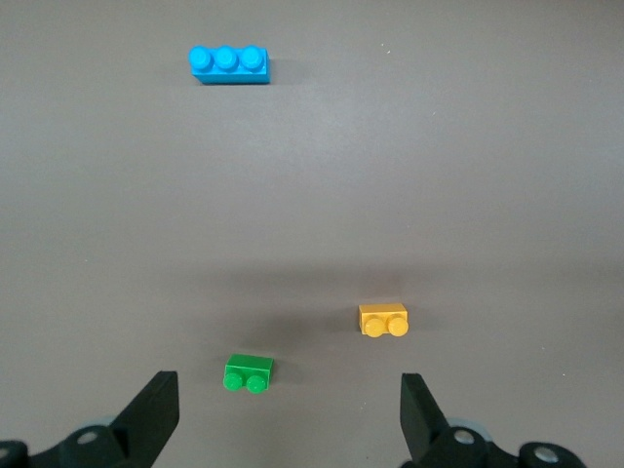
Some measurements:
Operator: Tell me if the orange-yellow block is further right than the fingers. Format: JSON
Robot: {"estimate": true}
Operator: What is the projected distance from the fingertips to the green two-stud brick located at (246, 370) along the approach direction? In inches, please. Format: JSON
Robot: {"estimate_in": 13.7}
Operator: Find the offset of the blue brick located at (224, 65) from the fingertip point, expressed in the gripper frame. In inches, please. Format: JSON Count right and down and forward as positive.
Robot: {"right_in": -4.0, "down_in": -9.7, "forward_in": 12.6}
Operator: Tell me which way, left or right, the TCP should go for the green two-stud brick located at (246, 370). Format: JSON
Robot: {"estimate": "left"}
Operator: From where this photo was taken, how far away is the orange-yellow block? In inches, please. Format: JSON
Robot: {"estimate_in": 20.0}
